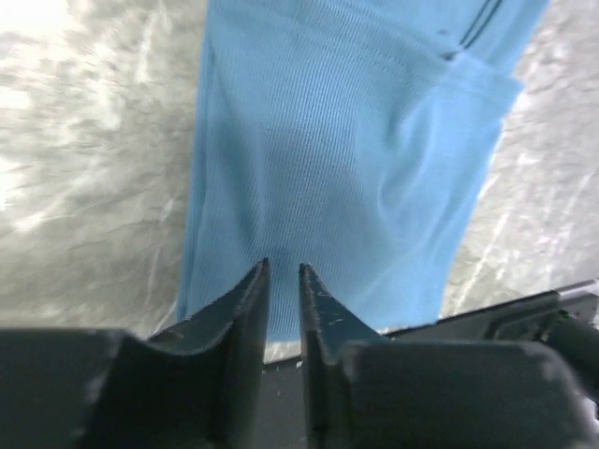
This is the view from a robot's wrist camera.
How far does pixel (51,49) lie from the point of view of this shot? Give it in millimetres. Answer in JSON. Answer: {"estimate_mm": 128}
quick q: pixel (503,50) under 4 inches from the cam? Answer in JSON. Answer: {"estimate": false}
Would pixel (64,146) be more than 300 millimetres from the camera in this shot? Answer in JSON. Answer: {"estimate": false}
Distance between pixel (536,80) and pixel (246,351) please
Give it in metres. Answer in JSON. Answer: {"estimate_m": 0.29}
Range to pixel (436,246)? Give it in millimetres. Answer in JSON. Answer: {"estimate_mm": 243}
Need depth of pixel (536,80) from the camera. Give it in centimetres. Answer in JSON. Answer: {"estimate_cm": 26}
